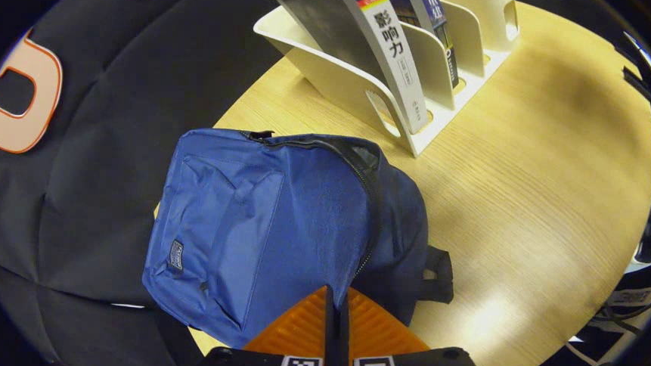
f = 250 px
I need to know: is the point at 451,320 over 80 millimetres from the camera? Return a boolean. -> True
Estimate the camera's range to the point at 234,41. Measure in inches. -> Around 16.6 inches.
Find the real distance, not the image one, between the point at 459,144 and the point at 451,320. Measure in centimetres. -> Close to 23.4 centimetres.
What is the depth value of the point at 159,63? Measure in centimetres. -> Approximately 33.8 centimetres.
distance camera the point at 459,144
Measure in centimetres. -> I'd estimate 26.4 centimetres.
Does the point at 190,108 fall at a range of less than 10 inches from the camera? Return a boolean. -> False
